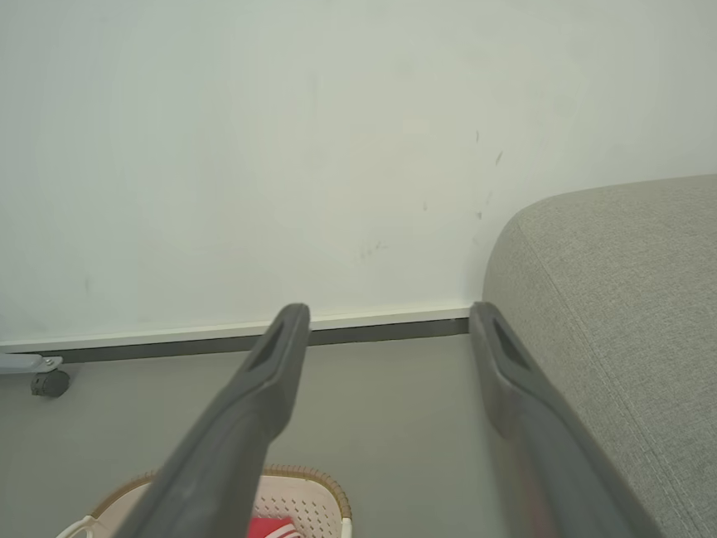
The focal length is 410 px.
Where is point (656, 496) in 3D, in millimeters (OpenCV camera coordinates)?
(168, 128, 196)

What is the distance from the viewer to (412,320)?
2.509 ft

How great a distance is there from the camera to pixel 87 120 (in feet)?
2.211

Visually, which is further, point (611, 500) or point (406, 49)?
point (406, 49)

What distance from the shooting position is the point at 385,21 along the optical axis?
0.560m

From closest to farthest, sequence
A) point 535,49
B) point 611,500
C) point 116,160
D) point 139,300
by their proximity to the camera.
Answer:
point 611,500 → point 535,49 → point 116,160 → point 139,300

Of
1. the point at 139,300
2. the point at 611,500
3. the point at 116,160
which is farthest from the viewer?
the point at 139,300

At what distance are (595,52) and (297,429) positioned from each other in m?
0.725

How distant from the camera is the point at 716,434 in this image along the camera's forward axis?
7.60 inches

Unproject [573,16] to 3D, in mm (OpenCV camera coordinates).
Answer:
(286, -337, 523)

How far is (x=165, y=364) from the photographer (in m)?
0.868

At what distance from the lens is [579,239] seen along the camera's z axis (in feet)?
1.276

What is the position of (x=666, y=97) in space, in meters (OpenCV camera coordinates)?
(0.449, -0.253, 0.548)

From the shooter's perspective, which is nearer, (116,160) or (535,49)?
(535,49)

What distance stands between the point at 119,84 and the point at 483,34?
0.530m

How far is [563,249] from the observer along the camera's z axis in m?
0.390

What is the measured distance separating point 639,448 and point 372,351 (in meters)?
0.600

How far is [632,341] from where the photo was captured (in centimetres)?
26.8

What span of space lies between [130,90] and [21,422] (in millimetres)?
655

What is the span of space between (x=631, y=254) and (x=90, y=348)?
99.4 centimetres

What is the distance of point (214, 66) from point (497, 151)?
0.431 metres

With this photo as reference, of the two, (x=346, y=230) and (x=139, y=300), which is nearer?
(x=346, y=230)

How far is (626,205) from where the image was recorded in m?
0.412
